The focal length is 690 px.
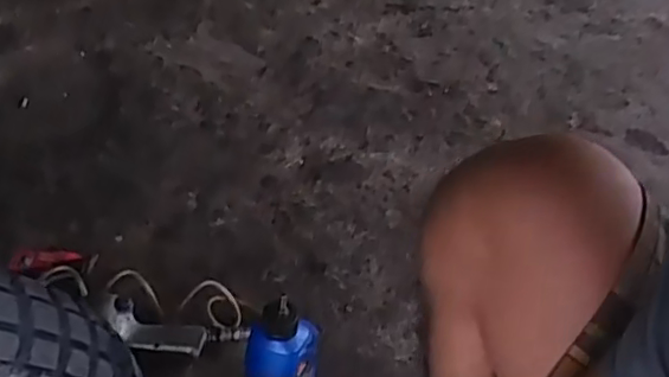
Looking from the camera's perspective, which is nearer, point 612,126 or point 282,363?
point 282,363

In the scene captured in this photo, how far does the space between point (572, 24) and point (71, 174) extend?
1.531 meters

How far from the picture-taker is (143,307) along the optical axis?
0.987m

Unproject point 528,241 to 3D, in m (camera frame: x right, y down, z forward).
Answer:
(0.112, 0.031, 0.395)

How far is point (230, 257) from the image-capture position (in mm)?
1103

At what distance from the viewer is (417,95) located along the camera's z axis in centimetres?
165.3

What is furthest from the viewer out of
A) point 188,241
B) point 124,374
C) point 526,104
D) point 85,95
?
point 526,104

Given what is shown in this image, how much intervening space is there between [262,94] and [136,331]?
2.551ft

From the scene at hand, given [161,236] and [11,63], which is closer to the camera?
[161,236]

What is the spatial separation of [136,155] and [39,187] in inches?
7.48

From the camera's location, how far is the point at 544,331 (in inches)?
15.73

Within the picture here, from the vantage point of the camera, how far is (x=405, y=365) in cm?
96.2

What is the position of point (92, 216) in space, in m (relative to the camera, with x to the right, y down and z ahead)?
(-0.412, 0.048, 1.171)

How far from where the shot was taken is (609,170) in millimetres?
417

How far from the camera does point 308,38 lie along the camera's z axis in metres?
1.806

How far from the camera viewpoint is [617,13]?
221.2 cm

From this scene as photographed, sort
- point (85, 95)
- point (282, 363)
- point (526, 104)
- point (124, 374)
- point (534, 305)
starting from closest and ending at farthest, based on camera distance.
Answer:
point (534, 305) < point (124, 374) < point (282, 363) < point (85, 95) < point (526, 104)

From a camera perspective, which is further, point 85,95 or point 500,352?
point 85,95

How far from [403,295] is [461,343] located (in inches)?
25.07

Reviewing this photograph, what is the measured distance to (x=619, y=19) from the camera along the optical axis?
217.0 cm

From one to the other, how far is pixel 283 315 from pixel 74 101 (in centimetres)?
96.0

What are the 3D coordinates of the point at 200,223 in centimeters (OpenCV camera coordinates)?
(-23.3, 6.1, 119.7)

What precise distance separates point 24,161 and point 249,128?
0.437 meters
